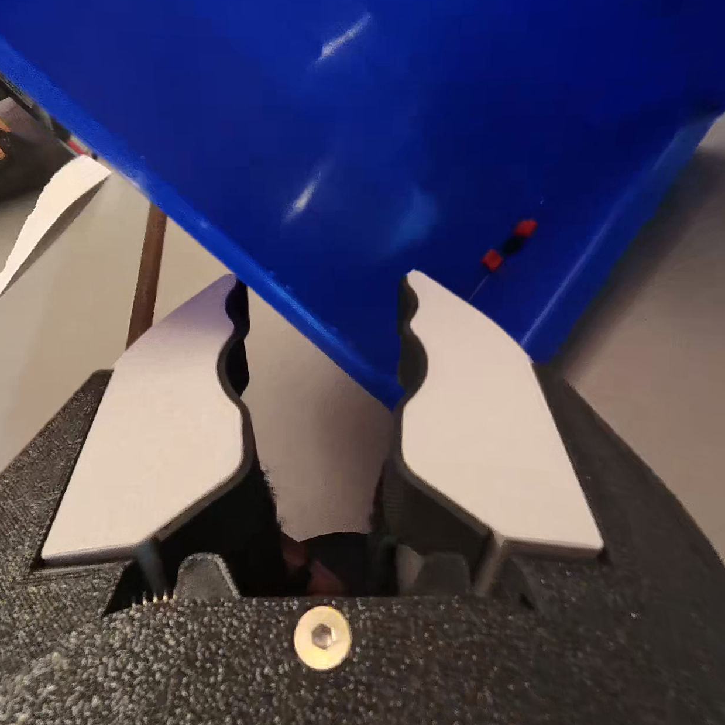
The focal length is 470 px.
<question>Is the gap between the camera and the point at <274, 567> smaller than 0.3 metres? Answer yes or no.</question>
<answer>yes</answer>
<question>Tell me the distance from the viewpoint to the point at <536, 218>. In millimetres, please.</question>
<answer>223 millimetres or so.</answer>
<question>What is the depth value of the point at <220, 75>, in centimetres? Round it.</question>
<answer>It's roughly 17 centimetres from the lens.</answer>
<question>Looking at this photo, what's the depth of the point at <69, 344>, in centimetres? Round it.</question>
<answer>29 centimetres from the camera.</answer>
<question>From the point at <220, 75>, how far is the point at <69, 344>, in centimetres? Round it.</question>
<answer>Looks like 21 centimetres.</answer>
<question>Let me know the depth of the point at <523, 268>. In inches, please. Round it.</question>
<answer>Its depth is about 8 inches.</answer>
